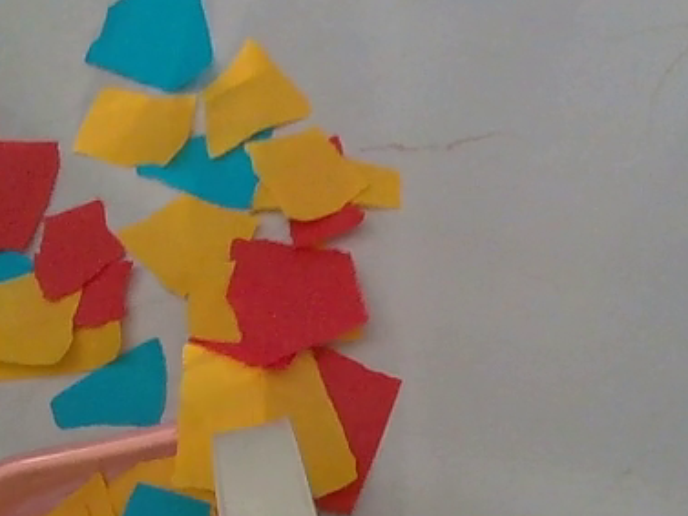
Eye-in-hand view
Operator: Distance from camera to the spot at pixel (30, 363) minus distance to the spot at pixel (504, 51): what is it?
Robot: -5.7cm
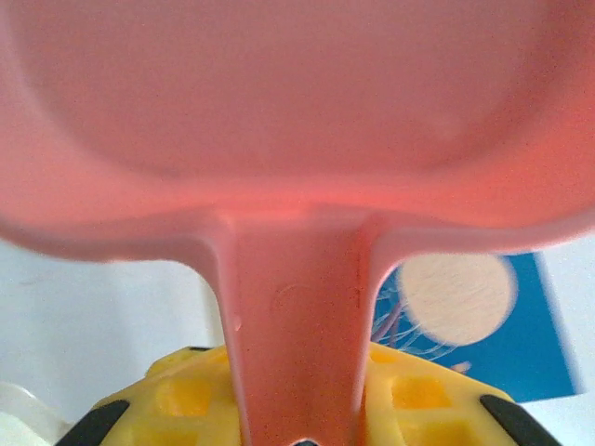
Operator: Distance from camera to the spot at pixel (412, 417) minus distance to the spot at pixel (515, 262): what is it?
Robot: -69.2cm
